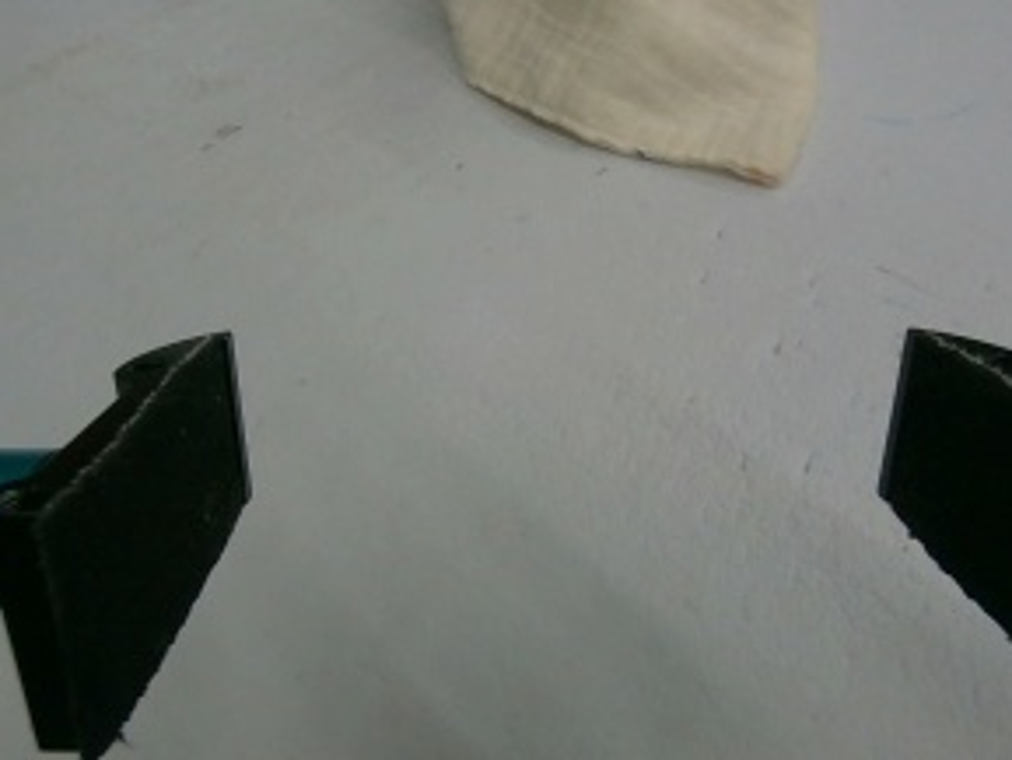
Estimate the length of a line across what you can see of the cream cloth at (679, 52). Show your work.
Actual size ≈ 12.1 cm
Edges: (460, 52), (814, 52)
Apparent size = 814 - 460 = 354 px
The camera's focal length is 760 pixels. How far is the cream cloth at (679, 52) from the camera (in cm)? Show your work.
Distance = focal length · actual size / apparent size = 760 · 12.1 / 354 = 26.0 cm
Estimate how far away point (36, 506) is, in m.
0.061
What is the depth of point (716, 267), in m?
0.203
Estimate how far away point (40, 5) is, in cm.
32.8
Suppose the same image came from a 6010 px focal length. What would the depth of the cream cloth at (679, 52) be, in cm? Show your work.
Distance = focal length · actual size / apparent size = 6010 · 12.1 / 354 = 205.4 cm
